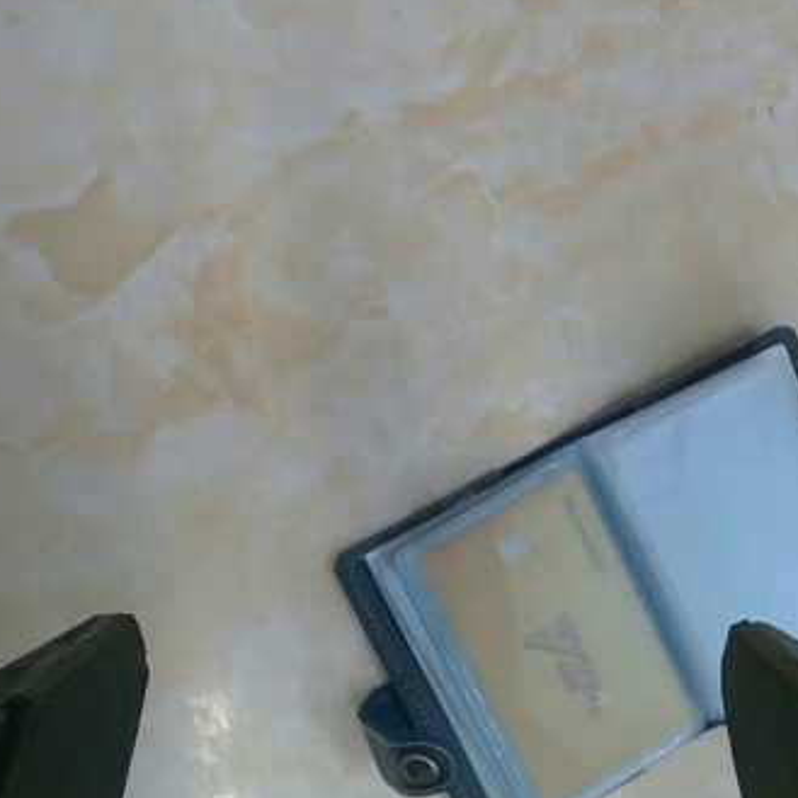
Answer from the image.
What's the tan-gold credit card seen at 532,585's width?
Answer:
It measures about 53 millimetres.
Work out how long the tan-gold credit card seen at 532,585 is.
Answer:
I'd put the tan-gold credit card seen at 532,585 at 84 millimetres.
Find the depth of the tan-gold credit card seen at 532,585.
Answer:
Depth: 301 millimetres.
